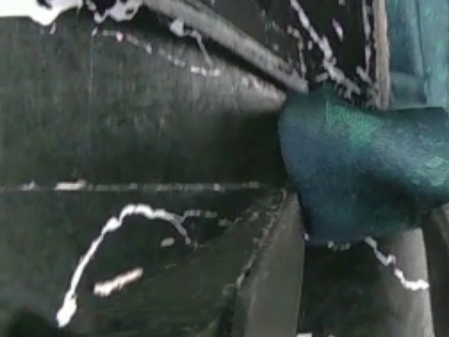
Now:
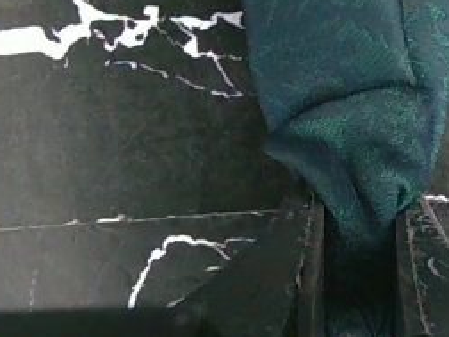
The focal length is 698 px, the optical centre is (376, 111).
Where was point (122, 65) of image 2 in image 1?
[108, 36]
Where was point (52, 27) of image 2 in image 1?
out of view
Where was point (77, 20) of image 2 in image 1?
out of view
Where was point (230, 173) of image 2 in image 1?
[198, 147]
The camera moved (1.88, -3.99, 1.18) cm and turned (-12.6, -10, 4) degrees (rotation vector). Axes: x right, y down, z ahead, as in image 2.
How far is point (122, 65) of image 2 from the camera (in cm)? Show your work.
Same point in image 1: (108, 36)
Lens distortion: small
Without the rotation = (108, 36) rotated by (12.6, 10, -4) degrees = (222, -103)
Shift in y = -103 - 65 = -168 px
Pixels from centre = -103 - 111 = -214 px
Depth = (focal length * move down - pixels from centre * move ahead) / shift = (698 * (-3.99) - (-214) * 1.18) / (-168) = (-2785.02 - (-252.52)) / (-168) = -2532.5 / (-168) = 15.1 cm
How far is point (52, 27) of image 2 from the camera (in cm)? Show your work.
Same point in image 1: out of view, so can't triangulate
Estimated depth ~ 14.9 cm
